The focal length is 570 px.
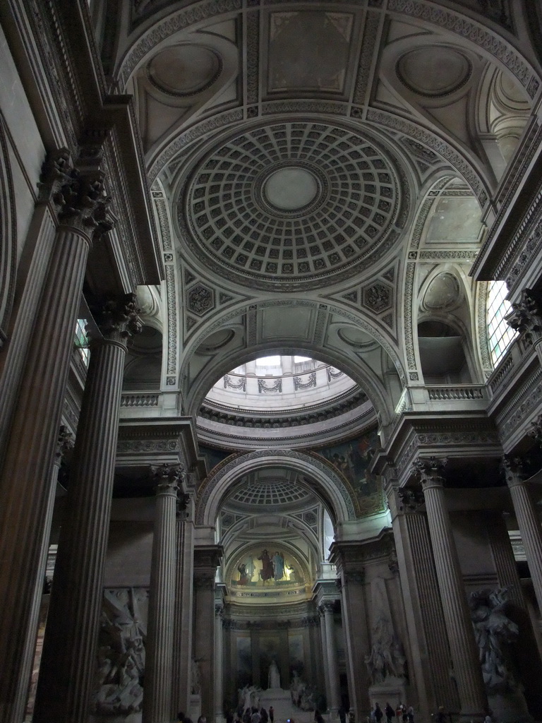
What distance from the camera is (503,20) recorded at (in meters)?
9.88

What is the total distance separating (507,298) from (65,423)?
10.5m

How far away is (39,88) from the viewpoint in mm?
6469

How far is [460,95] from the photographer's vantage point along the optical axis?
1234 centimetres

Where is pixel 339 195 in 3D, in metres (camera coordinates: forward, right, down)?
(16.78, 2.02, -4.87)

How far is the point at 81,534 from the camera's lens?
7637 millimetres

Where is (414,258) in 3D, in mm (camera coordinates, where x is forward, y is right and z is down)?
(17656, 4445, -3200)

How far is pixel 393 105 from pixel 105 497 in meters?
10.1

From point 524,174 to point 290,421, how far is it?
23791mm

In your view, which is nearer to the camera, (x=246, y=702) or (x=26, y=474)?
(x=26, y=474)

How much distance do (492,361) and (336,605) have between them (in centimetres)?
2342

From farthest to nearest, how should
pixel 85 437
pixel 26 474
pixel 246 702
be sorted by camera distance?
1. pixel 246 702
2. pixel 85 437
3. pixel 26 474

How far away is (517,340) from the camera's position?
14648mm

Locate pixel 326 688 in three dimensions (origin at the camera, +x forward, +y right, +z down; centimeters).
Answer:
(3550, 345, 2031)

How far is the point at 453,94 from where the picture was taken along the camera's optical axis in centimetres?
1236

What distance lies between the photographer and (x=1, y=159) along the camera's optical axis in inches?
229

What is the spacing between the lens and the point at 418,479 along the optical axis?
1722 centimetres

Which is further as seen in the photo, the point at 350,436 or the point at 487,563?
the point at 350,436

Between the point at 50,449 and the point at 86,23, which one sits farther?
the point at 86,23

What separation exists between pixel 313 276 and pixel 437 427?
6225 millimetres

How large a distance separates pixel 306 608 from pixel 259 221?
3389 cm

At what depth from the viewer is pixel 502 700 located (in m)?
14.3

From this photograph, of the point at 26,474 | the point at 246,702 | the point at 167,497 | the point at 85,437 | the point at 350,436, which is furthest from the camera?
the point at 246,702
